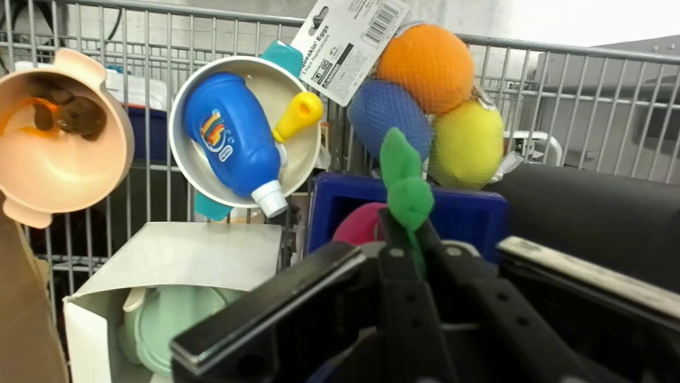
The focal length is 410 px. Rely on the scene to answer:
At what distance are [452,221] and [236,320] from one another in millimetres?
224

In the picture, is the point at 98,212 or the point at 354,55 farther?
the point at 98,212

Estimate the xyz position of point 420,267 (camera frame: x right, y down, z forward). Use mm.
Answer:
(27, 26, 136)

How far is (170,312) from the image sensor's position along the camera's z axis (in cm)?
32.5

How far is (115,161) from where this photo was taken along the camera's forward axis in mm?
365

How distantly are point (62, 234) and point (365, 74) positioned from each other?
0.348 metres

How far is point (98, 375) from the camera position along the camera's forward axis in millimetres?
281

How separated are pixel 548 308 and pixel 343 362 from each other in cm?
6.3

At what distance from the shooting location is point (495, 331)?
8.5 centimetres

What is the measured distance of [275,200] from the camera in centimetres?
32.6

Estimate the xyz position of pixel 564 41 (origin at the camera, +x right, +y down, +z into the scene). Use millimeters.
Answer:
(604, -403, 1105)

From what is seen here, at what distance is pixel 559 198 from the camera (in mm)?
315

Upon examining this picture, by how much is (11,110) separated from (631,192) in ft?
1.594

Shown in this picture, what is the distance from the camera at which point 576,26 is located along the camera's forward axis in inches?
43.35

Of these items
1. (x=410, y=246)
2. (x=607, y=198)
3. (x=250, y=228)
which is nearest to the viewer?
(x=410, y=246)

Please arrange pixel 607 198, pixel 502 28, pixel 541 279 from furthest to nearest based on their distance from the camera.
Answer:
pixel 502 28 → pixel 607 198 → pixel 541 279

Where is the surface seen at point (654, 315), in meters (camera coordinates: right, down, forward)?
(0.073, 0.029, 0.095)

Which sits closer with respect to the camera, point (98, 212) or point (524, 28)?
point (98, 212)

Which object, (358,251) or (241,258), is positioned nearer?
(358,251)

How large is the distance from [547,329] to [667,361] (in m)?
0.028

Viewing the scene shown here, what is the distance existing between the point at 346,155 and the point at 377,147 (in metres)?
0.044

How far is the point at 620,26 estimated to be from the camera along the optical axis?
3.647ft

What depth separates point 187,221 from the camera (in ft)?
1.400
